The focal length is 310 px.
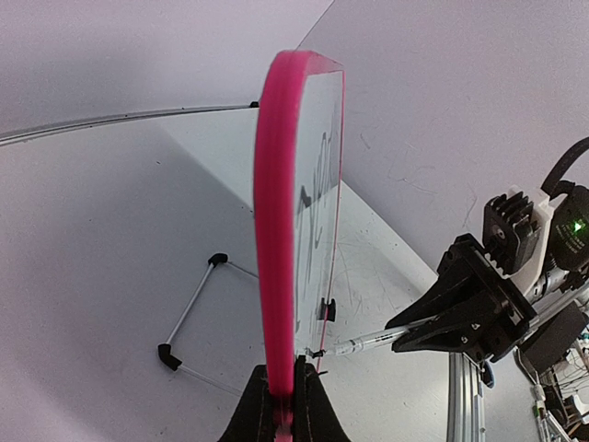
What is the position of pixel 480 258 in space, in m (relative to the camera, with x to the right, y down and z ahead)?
(0.155, 0.034, 0.216)

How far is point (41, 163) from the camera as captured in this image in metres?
0.288

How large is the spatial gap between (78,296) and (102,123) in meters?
0.292

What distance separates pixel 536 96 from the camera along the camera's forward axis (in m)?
0.546

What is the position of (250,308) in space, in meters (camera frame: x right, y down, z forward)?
(-0.041, 0.106, 0.346)

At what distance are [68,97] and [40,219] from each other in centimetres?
20.4

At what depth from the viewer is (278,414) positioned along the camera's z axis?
0.074m

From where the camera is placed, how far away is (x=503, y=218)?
150 mm

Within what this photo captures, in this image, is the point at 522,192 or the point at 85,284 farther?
the point at 85,284

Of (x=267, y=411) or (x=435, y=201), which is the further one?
(x=435, y=201)

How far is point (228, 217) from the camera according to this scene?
1.425ft

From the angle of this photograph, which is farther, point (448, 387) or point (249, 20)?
point (249, 20)

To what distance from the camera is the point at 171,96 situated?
1.764 feet

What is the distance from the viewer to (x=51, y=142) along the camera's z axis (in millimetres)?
316

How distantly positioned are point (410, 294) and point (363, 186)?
32.4 centimetres

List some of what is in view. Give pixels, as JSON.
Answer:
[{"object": "wire stand", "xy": [189, 318]}]

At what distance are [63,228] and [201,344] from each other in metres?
0.182

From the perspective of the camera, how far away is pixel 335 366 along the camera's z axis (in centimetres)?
35.0
